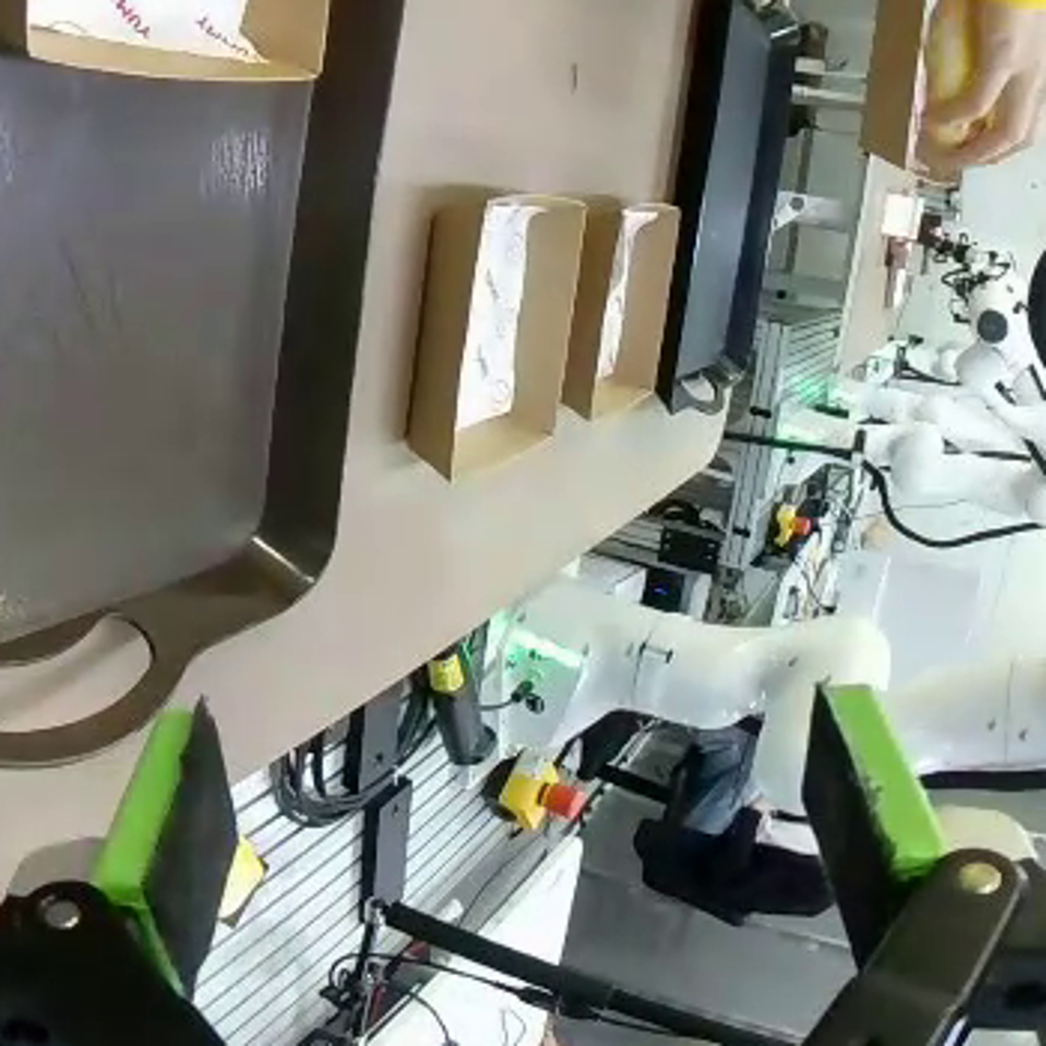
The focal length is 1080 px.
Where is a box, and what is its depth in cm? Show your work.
Location: (461, 446)
Edges: (476, 471), (512, 195)
Apparent span = √((512 - 476)² + (471 - 195)²) = 278 px
True span ≈ 15.1 cm
Depth = focal length · true span / apparent span = 1080 · 15.1 / 278 = 58.7 cm
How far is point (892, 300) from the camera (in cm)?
312.0
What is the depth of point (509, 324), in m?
0.63
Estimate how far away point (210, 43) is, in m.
0.34
